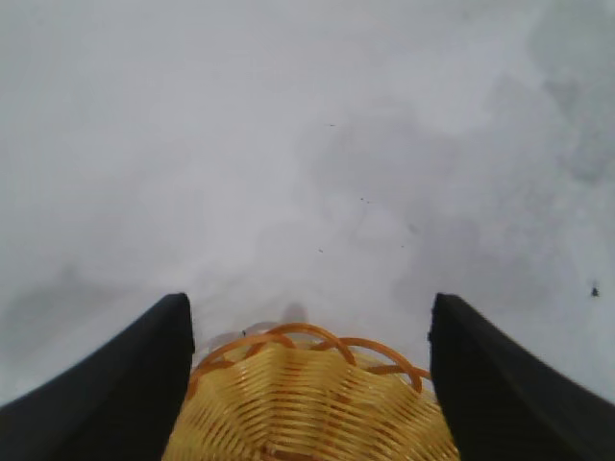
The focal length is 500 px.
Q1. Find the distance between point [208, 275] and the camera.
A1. I'd say 24.8 centimeters.

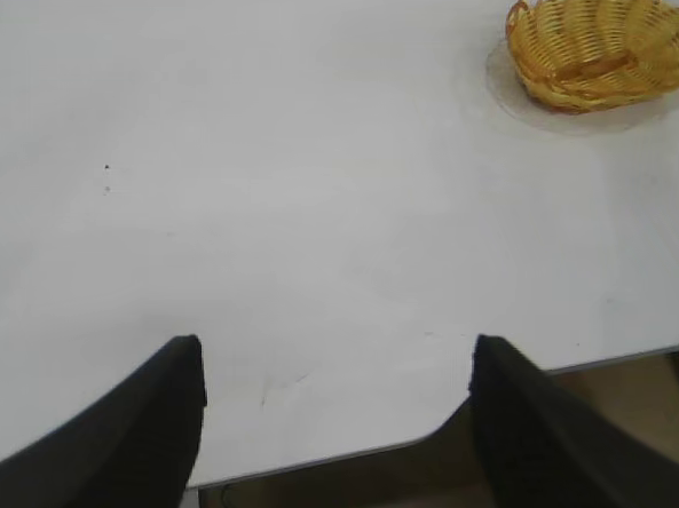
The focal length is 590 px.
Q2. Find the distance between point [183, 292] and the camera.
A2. I'd say 37.6 centimeters.

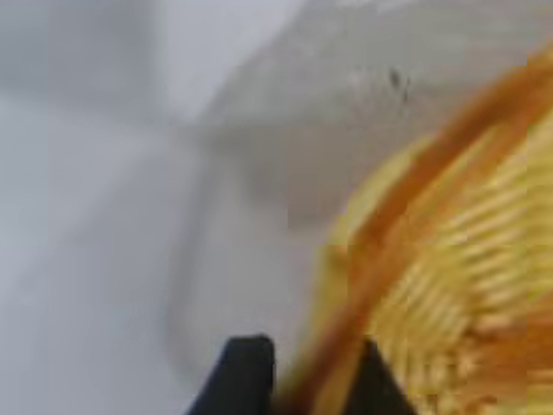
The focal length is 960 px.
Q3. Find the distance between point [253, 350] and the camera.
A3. I'd say 11.5 centimeters.

